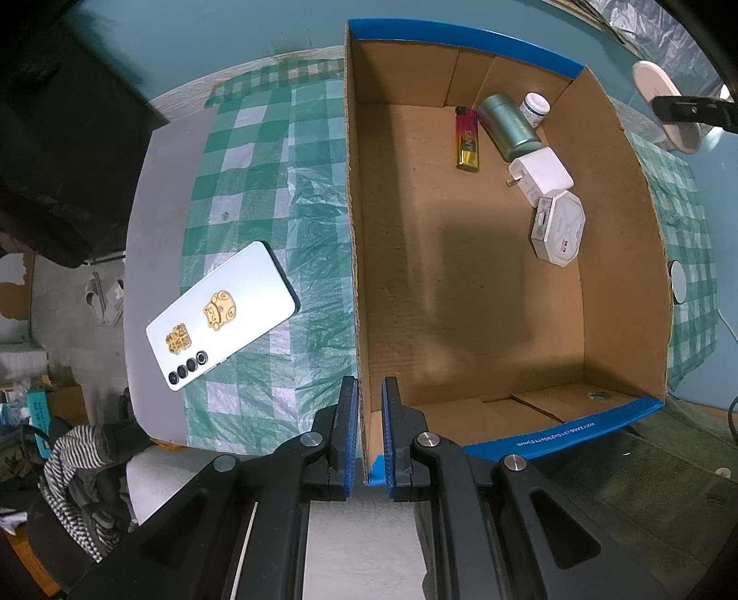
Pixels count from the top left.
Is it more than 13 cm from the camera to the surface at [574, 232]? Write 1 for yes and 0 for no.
1
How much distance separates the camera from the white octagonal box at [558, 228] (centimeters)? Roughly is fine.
20 cm
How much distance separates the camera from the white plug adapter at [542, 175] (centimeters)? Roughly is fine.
20 cm
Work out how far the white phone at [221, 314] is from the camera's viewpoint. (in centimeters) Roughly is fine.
23 cm
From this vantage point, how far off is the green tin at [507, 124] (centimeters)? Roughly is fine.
20 cm
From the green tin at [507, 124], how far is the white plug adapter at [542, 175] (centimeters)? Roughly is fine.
6 cm
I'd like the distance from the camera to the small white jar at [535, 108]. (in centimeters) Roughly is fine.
19 cm
